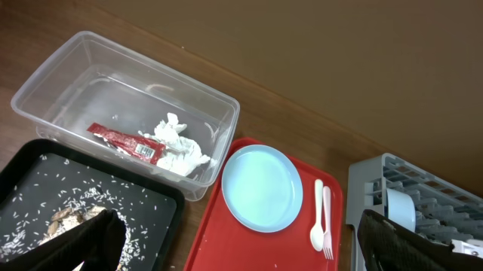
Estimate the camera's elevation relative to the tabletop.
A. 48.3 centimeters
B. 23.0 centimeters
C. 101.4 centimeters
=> A.
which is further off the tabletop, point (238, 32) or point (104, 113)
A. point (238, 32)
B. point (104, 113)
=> A.
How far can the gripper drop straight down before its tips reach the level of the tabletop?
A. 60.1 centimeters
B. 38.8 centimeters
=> B.
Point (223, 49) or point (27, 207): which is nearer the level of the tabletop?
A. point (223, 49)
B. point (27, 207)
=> B.
